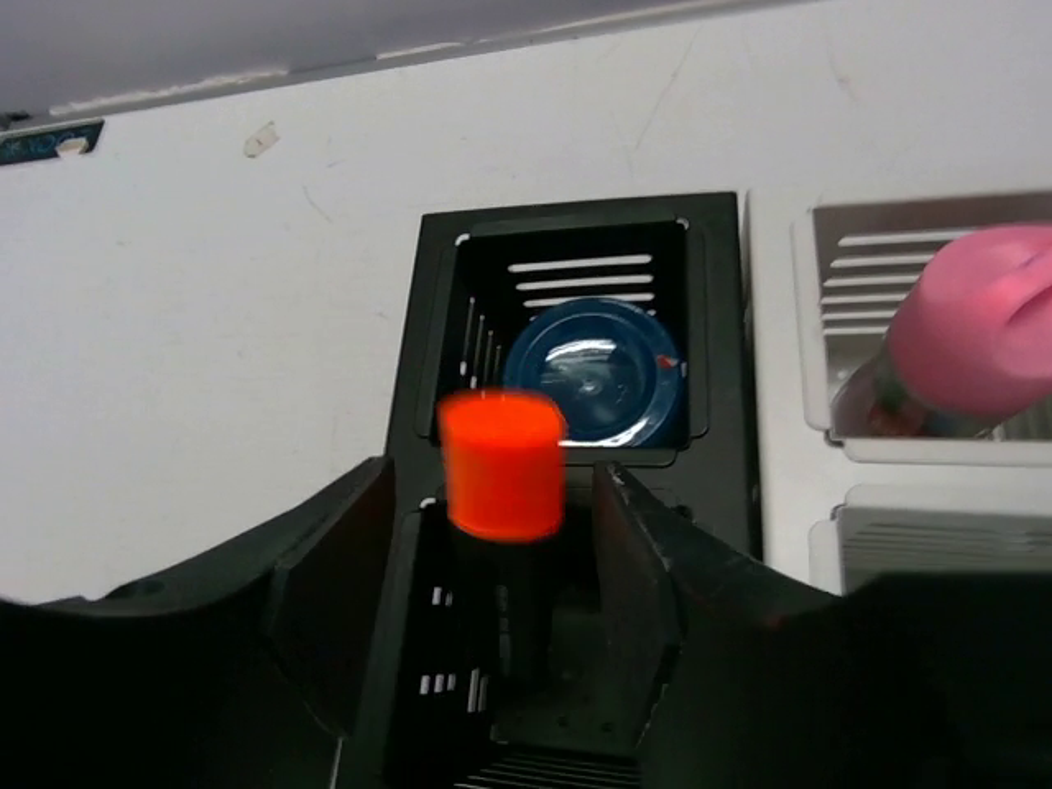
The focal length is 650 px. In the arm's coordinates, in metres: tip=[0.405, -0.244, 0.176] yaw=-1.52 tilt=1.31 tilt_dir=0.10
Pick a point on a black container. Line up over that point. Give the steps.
Black container: at (484, 262)
Spot straight below the gripper: (560, 563)
Offset right in the picture ≈ -0.014 m
Offset up in the picture ≈ 0.093 m
Picture right, in the arm's axes = (cos(yaw), sin(yaw)) = (cos(-1.52), sin(-1.52)) = (0.051, -0.999)
Picture up, in the arm's axes = (-sin(yaw), cos(yaw)) = (0.999, 0.051)
Move = offset right × picture right + offset up × picture up = -0.014 × (0.051, -0.999) + 0.093 × (0.999, 0.051) = (0.092, 0.019) m
Target = tip + move = (0.405, -0.244) + (0.092, 0.019) = (0.497, -0.225) m
Distance to move = √(0.092² + 0.019²) = 0.094 m
Lined up before moving (within 0.02 m)? 0.094 ≥ 0.02, so no
